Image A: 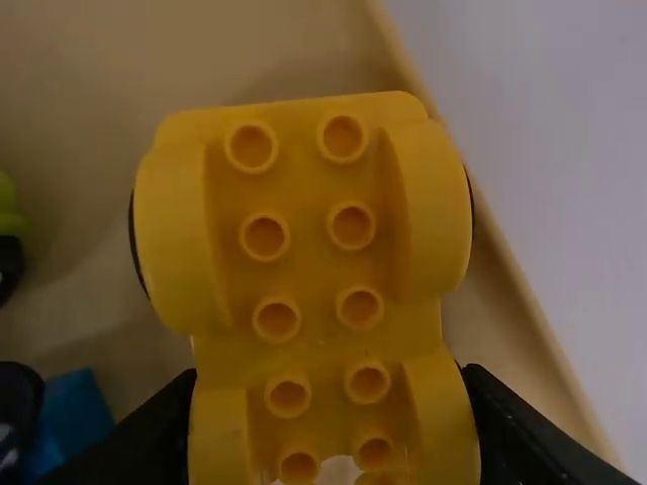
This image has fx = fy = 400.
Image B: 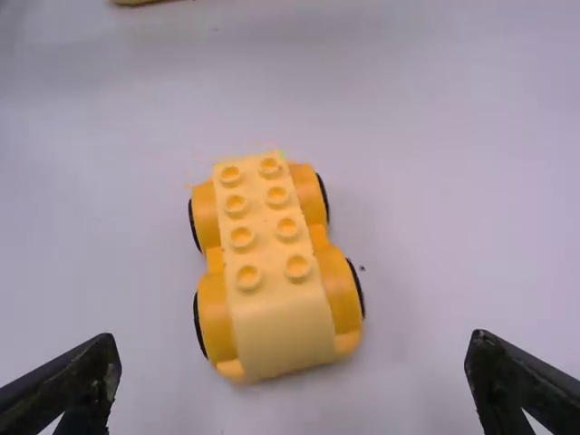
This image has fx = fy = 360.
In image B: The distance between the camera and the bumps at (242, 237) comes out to 13cm.
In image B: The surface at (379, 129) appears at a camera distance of 22cm.
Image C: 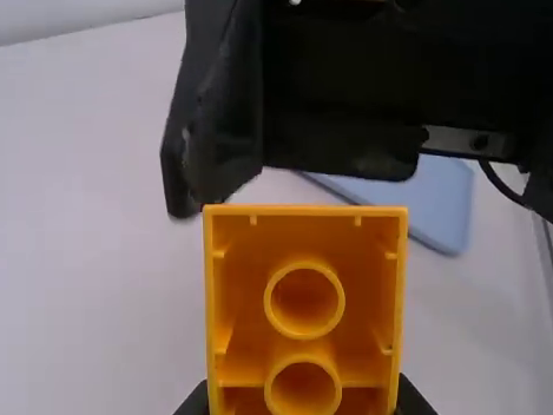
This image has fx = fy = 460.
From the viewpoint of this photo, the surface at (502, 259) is 55cm away.
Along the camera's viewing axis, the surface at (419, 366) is 37cm out.
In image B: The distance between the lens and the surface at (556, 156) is 19cm.
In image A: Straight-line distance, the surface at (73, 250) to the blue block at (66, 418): 4cm.
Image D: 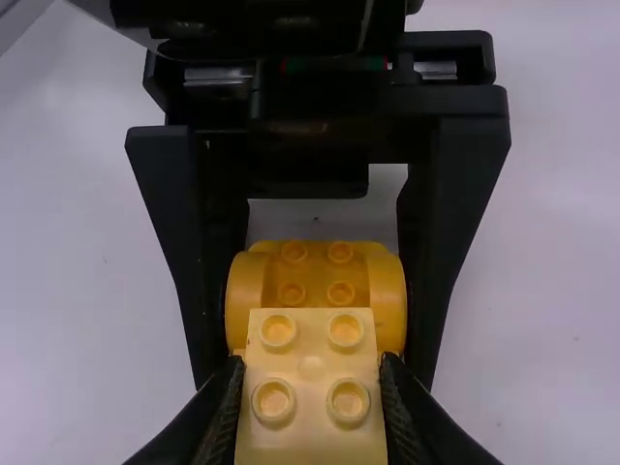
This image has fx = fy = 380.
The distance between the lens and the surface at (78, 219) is 17cm.
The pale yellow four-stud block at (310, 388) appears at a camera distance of 9cm.
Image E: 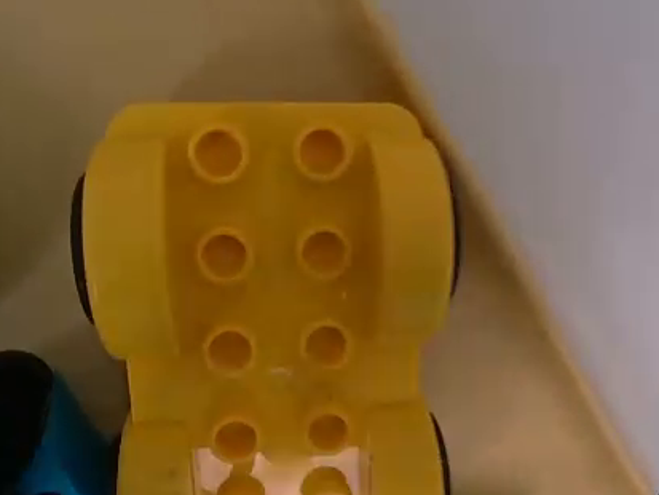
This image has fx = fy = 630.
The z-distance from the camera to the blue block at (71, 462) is 11cm.
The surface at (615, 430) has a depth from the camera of 14cm.
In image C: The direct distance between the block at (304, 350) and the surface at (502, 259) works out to 56cm.
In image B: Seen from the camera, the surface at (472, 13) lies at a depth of 29cm.
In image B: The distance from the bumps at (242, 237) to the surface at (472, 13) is 30cm.
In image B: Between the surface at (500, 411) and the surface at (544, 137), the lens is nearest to the surface at (500, 411).
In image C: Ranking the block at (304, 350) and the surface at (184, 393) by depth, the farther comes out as the surface at (184, 393).
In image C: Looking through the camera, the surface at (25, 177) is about 38cm away.
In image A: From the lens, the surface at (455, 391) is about 7cm away.
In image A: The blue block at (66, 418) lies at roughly 8cm from the camera.
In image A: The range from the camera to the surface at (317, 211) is 7cm.
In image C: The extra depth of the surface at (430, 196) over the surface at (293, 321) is 52cm.
